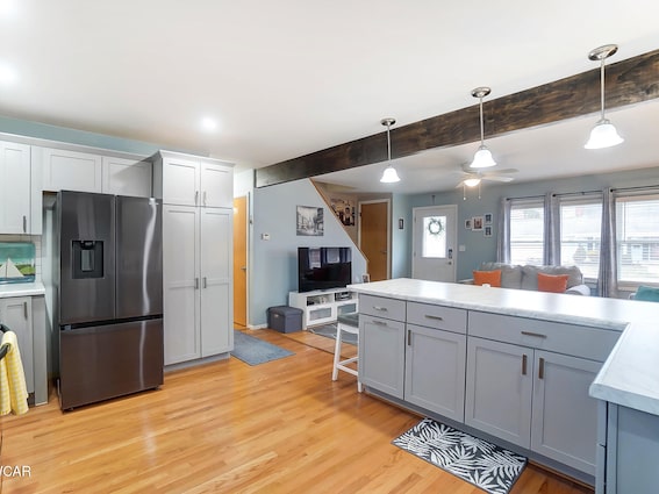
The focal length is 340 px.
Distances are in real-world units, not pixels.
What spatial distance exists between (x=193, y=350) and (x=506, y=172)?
15.3 ft

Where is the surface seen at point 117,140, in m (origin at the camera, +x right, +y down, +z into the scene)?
(-2.19, -1.10, 3.45)

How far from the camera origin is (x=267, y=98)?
2.56 metres

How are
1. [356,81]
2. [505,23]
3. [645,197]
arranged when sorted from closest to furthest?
1. [505,23]
2. [356,81]
3. [645,197]

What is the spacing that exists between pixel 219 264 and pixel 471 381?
101 inches

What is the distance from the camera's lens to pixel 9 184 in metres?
2.66

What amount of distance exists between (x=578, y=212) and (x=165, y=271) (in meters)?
6.14

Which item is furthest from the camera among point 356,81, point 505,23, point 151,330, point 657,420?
point 151,330

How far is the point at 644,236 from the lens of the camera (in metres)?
5.14

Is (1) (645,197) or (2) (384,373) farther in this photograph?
(1) (645,197)

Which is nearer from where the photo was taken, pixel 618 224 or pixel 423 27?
pixel 423 27

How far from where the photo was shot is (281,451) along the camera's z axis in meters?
2.10

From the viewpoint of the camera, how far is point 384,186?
22.0 feet

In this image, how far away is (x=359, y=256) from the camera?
651 centimetres

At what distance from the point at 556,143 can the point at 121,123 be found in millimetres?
4366

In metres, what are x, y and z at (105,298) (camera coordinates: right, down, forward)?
(-1.81, 0.41, 2.69)

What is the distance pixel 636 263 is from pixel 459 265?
103 inches

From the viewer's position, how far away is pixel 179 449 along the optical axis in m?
2.10

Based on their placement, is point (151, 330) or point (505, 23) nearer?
point (505, 23)

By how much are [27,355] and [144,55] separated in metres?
2.36

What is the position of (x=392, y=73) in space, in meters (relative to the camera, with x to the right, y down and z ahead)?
(0.40, -1.12, 2.24)

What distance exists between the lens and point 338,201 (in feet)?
25.0

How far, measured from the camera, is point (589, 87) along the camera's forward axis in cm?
223
